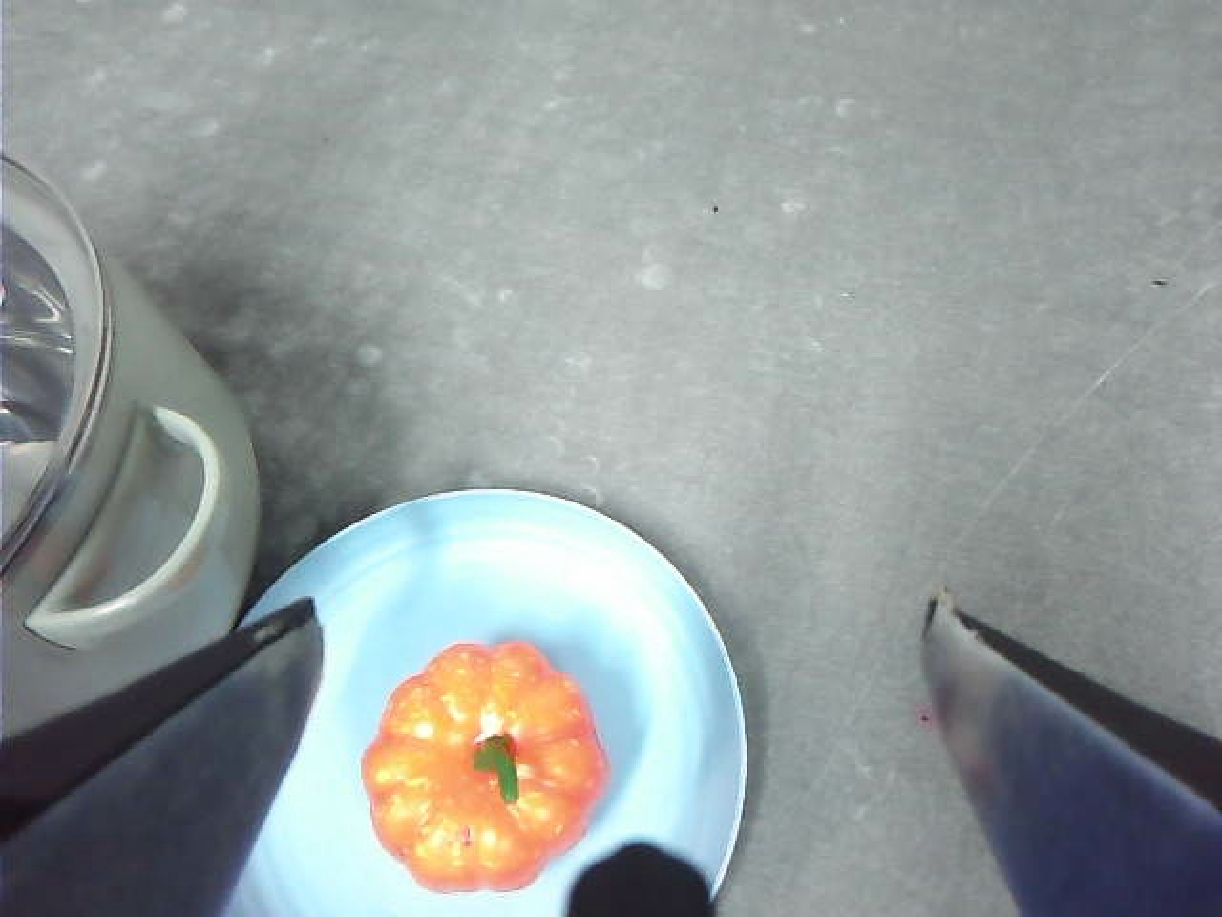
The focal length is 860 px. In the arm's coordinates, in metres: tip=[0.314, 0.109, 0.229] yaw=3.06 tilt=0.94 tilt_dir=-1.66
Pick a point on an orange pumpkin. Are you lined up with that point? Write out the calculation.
Orange pumpkin: at (485, 763)
Going straight down, the gripper lands at: (614, 841)
Error right in the picture ≈ -0.040 m
Error up in the picture ≈ 0.013 m
Picture right, in the arm's axes = (cos(yaw), sin(yaw)) = (cos(3.06), sin(3.06)) = (-0.997, 0.082)
Picture up, in the arm's axes = (-sin(yaw), cos(yaw)) = (-0.082, -0.997)
Move = error right × picture right + error up × picture up = -0.040 × (-0.997, 0.082) + 0.013 × (-0.082, -0.997) = (0.039, -0.016) m
Goal = tip + move = (0.314, 0.109) + (0.039, -0.016) = (0.353, 0.093) m
Distance to move = √(0.039² + (-0.016)²) = 0.042 m
Lined up (within 0.02 m)? 0.042 ≥ 0.02, so no
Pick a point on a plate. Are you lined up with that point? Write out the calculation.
Plate: at (440, 572)
Going straight down, the gripper lands at: (614, 841)
Error right in the picture ≈ -0.073 m
Error up in the picture ≈ 0.100 m
Picture right, in the arm's axes = (cos(yaw), sin(yaw)) = (cos(3.06), sin(3.06)) = (-0.997, 0.082)
Picture up, in the arm's axes = (-sin(yaw), cos(yaw)) = (-0.082, -0.997)
Move = error right × picture right + error up × picture up = -0.073 × (-0.997, 0.082) + 0.100 × (-0.082, -0.997) = (0.065, -0.106) m
Goal = tip + move = (0.314, 0.109) + (0.065, -0.106) = (0.379, 0.003) m
Distance to move = √(0.065² + (-0.106)²) = 0.124 m
Lined up (within 0.02 m)? 0.124 ≥ 0.02, so no
